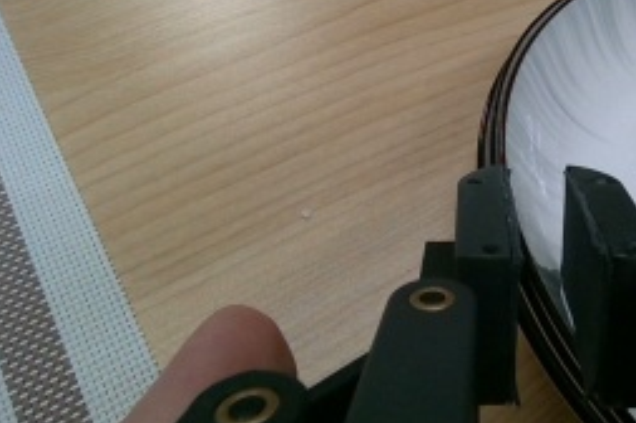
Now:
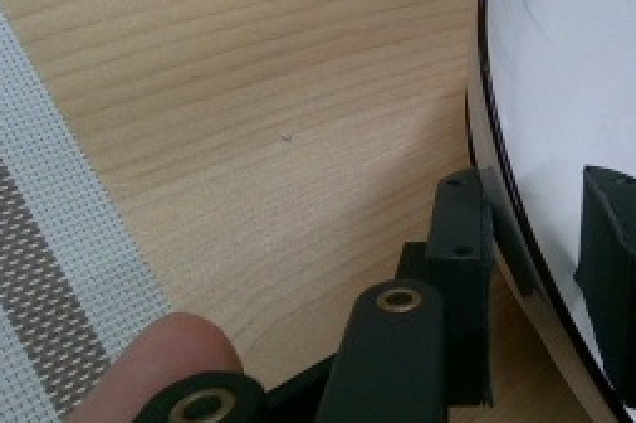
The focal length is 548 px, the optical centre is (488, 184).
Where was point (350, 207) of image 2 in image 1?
[373, 284]
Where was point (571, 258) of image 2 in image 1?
hidden
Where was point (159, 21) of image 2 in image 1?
[188, 117]
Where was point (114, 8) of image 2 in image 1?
[148, 112]
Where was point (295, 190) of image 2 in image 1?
[314, 270]
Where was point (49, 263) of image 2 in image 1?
[64, 371]
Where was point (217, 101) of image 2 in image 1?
[238, 188]
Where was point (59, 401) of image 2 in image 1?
out of view
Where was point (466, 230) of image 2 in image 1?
on the gripper
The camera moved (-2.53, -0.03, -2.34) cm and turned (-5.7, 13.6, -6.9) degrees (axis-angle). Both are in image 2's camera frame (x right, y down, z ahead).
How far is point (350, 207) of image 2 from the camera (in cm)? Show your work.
Same point in image 1: (373, 284)
Lens distortion: small
Without the rotation = (373, 284) rotated by (5.7, -13.6, 6.9) degrees = (221, 211)
Parallax in x = 221 - 350 = -129 px
Pixels from centre = 221 - 488 = -267 px
Depth = (focal length * move right - pixels from centre * move ahead) / parallax = (548 * (-2.53) - (-267) * (-2.34)) / (-129) = (-1386.44 - 624.78) / (-129) = -2011.22 / (-129) = 15.6 cm
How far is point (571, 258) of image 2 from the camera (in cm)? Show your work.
Same point in image 1: hidden, so can't triangulate
Depth: about 12.7 cm
